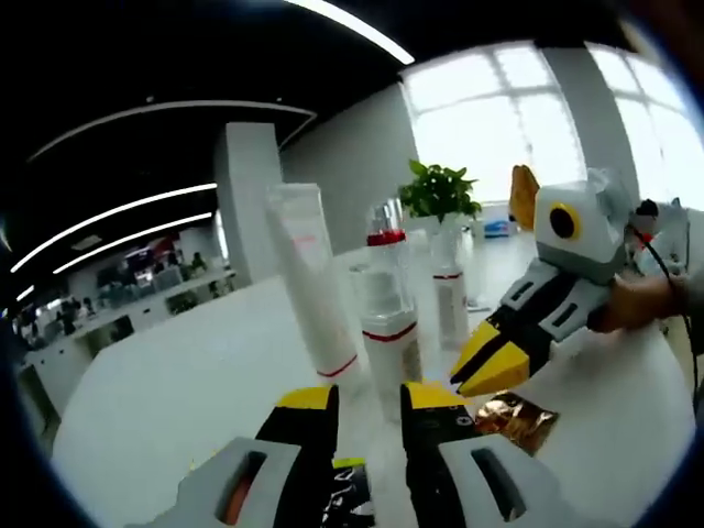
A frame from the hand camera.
Seen from the camera, pixel (x=230, y=414) lies at a depth of 0.6 ft.
Of pixel (x=393, y=451) and pixel (x=223, y=207), the shallower in depth is pixel (x=393, y=451).
The distance from the camera to pixel (x=341, y=119) is 8.3 ft.
Depth-wise, of pixel (x=353, y=112) and pixel (x=376, y=261), the nearer is pixel (x=376, y=261).
Pixel (x=226, y=202) appears at a camera distance of 7.8 ft.
